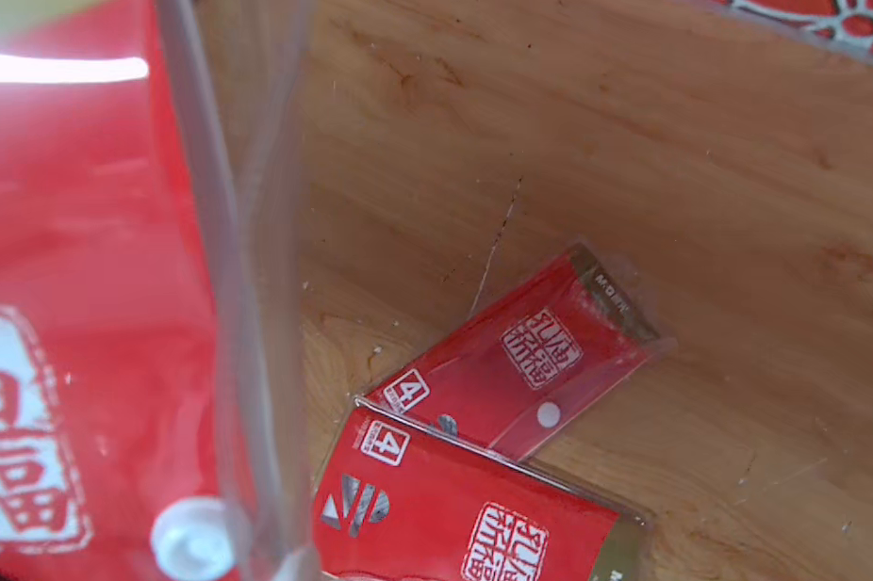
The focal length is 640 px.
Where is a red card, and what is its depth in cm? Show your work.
Pixel: (558, 341)
Edge pixels: (441, 429), (625, 296)
Size in the image = √((625 − 441)² + (429 − 296)²) = 227 px
Real size ≈ 13.2 cm
Depth = focal length × real size / size in the image = 640 × 13.2 / 227 = 37.2 cm
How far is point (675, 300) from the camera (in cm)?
38.1
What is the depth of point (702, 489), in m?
0.335
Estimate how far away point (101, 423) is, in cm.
7.9
